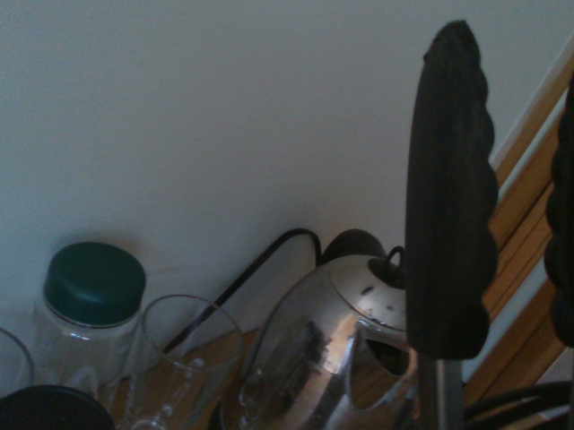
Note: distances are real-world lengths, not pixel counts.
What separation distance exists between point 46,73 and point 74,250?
113 mm

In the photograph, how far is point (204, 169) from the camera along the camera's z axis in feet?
1.396

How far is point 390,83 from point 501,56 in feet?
0.630

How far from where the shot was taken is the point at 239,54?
383 millimetres

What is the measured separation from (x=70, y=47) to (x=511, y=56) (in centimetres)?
53.4

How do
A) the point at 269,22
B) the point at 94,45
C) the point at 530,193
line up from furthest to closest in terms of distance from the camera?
the point at 530,193 → the point at 269,22 → the point at 94,45

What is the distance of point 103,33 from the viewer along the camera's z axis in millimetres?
312

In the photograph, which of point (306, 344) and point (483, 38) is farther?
point (483, 38)

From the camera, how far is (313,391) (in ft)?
1.374

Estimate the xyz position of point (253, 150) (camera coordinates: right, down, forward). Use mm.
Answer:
(-29, -50, 450)

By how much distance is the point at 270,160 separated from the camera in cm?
47.4

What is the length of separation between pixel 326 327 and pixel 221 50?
21.5 centimetres

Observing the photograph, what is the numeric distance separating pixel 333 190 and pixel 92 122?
291 millimetres

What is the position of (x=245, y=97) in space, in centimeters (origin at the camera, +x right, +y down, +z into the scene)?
(-3.2, -8.5, 41.0)

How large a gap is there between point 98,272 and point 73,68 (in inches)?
4.88

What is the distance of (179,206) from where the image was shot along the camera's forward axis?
0.429 meters

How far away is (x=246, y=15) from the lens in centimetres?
36.8

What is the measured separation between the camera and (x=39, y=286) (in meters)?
0.376

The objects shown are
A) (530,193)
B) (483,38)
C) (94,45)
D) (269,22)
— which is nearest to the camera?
(94,45)

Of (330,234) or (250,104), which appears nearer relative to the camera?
(250,104)

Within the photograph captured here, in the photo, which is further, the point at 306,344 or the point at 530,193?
the point at 530,193

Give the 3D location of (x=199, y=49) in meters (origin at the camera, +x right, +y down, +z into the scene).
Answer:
(-0.058, -0.106, 0.359)

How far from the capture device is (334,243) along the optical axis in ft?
1.723
